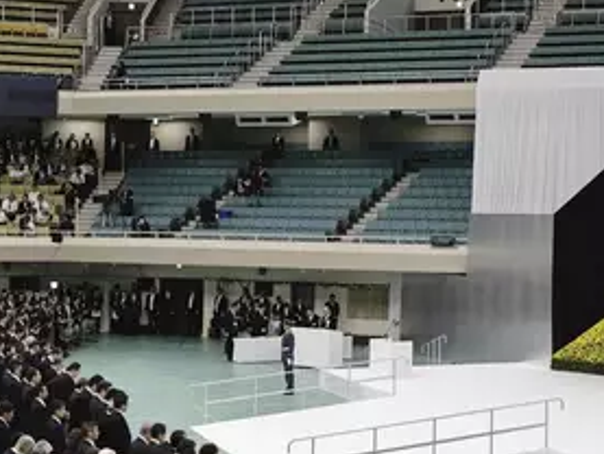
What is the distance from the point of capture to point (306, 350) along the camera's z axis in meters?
27.6

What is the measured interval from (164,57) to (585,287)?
53.4ft

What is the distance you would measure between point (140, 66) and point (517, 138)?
13719mm

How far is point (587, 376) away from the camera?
24666mm

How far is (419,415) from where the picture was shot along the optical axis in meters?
20.2

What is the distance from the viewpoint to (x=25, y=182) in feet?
122

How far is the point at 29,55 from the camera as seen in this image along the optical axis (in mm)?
38138

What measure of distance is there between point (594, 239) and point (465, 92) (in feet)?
21.7

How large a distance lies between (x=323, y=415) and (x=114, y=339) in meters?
14.5

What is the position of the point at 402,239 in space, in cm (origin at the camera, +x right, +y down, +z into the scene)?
(229, 28, 2989)

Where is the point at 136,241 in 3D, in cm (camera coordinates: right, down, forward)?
(-406, 34, 3301)

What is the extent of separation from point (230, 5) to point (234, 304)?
9912 millimetres

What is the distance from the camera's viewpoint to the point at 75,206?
35.8 meters

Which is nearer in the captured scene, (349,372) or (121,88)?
(349,372)

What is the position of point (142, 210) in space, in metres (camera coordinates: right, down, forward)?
(-4.18, -0.44, 35.33)

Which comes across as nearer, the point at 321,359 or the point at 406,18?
the point at 321,359

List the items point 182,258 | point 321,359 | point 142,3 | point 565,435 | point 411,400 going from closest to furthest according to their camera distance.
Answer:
point 565,435 → point 411,400 → point 321,359 → point 182,258 → point 142,3

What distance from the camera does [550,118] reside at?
26.2 meters

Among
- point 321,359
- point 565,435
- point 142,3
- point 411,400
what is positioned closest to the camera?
point 565,435

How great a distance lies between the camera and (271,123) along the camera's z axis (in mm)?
38096

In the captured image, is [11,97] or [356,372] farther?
[11,97]

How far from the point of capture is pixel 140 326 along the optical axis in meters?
36.1

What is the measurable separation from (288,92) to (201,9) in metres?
8.29
